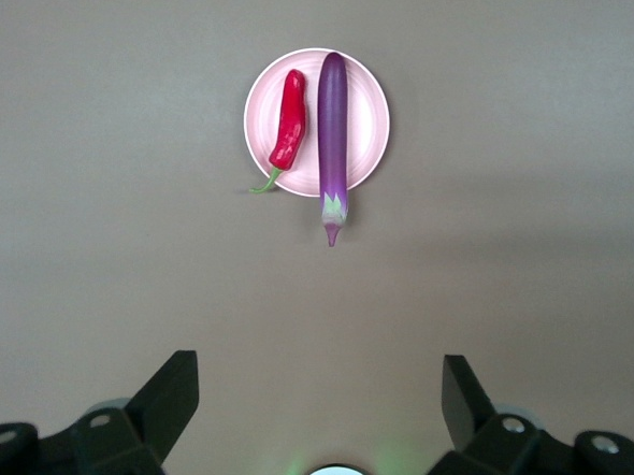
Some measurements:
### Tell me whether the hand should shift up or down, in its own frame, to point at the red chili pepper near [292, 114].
up

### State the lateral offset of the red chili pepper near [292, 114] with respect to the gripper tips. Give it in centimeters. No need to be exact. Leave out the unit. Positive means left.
6

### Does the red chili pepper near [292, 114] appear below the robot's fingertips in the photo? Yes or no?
No

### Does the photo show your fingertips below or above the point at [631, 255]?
Below

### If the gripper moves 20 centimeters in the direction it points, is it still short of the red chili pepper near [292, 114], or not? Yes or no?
Yes

